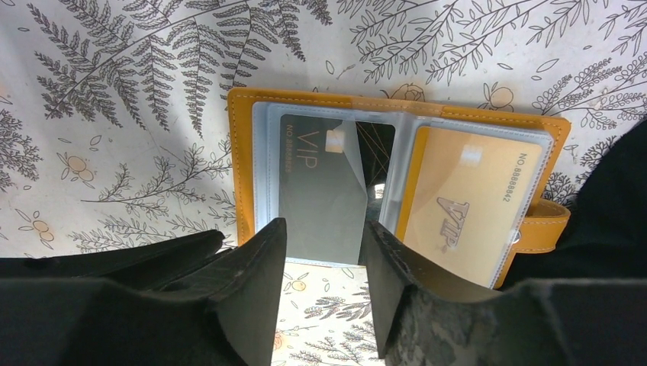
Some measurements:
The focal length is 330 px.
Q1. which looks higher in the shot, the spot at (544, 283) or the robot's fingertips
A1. The robot's fingertips are higher in the shot.

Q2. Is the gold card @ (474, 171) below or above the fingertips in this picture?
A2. In the picture, the gold card @ (474, 171) is above the fingertips.

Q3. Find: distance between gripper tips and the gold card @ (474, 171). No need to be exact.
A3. The Euclidean distance from the gripper fingertips to the gold card @ (474, 171) is 3 inches.

